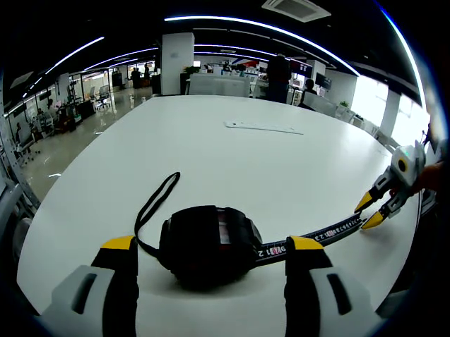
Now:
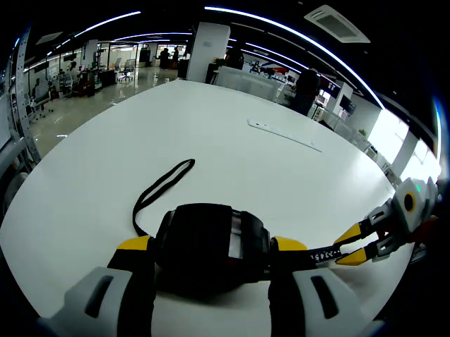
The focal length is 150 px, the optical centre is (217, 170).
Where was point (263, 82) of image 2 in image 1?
[234, 80]
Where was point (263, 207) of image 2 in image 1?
[252, 200]
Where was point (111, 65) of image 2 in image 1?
[87, 96]
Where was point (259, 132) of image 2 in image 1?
[239, 131]
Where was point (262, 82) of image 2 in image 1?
[234, 80]
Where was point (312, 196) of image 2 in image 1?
[301, 178]
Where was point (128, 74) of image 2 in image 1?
[104, 101]
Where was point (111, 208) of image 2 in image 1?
[115, 231]
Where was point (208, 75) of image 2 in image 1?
[182, 85]
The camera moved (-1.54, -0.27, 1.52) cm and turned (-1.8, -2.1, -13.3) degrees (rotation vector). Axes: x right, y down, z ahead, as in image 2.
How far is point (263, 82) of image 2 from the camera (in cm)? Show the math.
Same point in image 1: (234, 80)
Lens distortion: too large to triangulate
Depth by eye ≈ 89.2 cm
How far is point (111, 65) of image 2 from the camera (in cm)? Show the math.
Same point in image 1: (87, 96)
Lens distortion: too large to triangulate
Depth by eye ≈ 326.7 cm
